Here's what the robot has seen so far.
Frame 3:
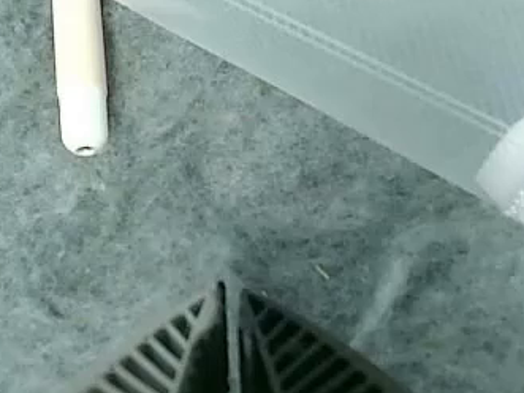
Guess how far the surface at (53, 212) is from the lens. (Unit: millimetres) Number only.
168
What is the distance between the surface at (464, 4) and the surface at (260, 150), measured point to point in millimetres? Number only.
57
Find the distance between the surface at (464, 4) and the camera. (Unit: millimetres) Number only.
161
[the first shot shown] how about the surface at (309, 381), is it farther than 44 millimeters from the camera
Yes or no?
yes
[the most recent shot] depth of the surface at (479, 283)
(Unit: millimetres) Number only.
147
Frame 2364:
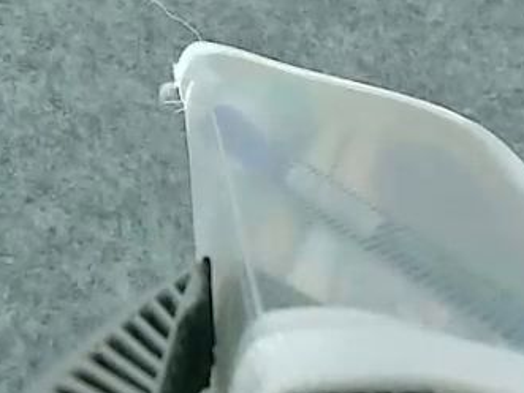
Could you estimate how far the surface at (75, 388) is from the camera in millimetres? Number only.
97
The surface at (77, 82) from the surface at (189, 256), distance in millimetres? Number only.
83
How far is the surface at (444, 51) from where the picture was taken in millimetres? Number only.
315
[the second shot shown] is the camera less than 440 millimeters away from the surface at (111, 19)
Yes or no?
yes
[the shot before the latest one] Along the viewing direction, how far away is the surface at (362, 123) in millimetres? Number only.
161
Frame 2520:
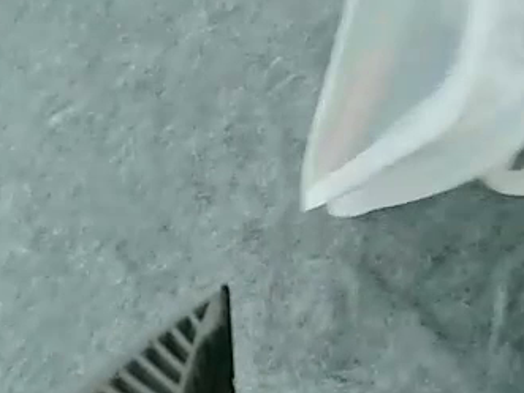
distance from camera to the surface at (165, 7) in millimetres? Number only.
403
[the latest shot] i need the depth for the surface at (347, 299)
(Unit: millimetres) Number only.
315
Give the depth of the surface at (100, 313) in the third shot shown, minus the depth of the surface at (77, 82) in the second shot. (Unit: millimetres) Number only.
102
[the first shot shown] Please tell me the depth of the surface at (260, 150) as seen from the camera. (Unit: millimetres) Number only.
162
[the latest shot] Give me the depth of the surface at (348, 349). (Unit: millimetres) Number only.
311
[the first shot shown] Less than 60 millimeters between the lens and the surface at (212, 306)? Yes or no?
no
